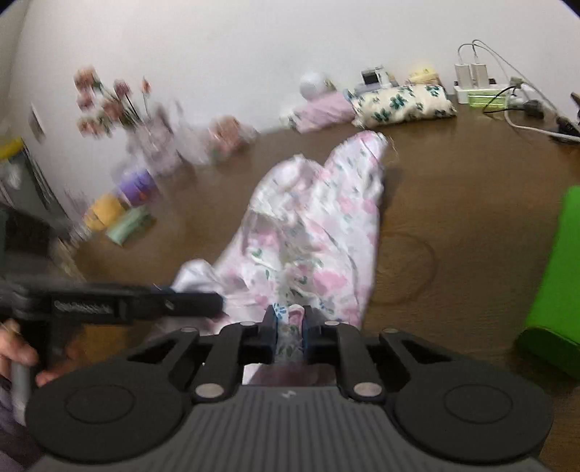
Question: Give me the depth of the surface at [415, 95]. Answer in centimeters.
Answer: approx. 39.8 cm

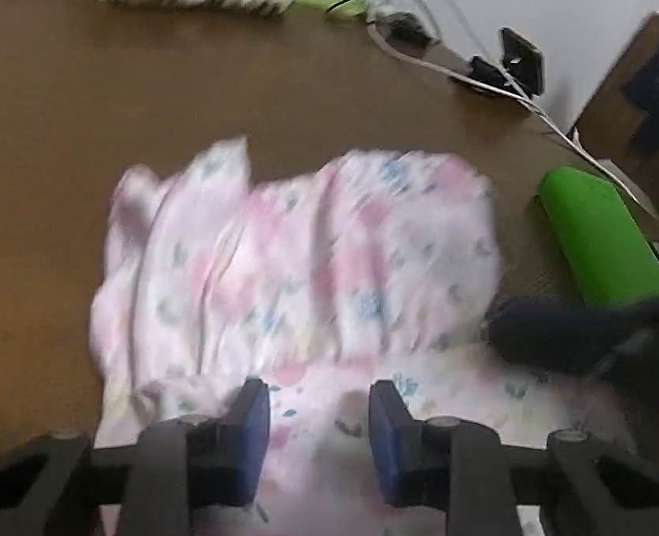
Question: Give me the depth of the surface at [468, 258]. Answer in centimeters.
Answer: approx. 22.0 cm

